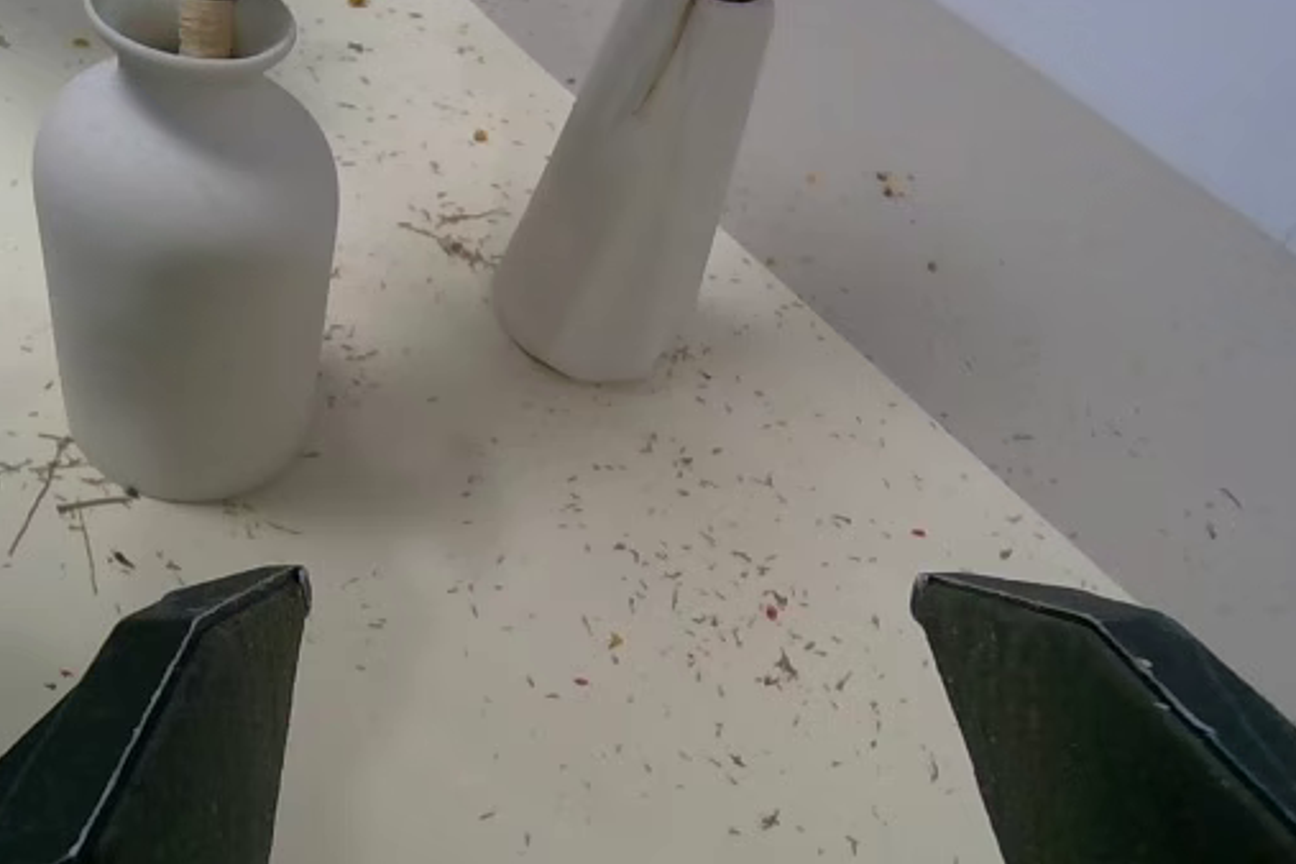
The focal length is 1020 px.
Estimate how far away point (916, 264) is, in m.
0.503
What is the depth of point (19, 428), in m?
0.306
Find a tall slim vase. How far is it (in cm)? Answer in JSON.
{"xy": [596, 279], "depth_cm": 35.5}
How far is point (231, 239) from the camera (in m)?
0.237
